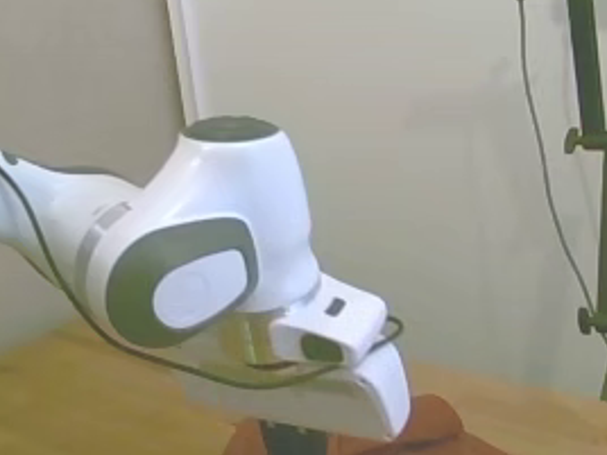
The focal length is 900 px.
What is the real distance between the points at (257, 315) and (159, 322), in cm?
9.3
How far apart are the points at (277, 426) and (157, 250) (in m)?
0.240
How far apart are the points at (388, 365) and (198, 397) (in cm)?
17.9
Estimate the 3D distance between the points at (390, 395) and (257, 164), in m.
0.199
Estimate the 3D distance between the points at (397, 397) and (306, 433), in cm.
9.6
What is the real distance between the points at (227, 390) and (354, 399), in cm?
11.5
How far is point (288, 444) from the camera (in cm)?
74.0
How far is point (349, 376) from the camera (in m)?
0.664
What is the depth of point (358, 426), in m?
0.683
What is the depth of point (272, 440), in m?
0.747
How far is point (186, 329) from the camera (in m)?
0.589
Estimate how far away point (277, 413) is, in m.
0.719
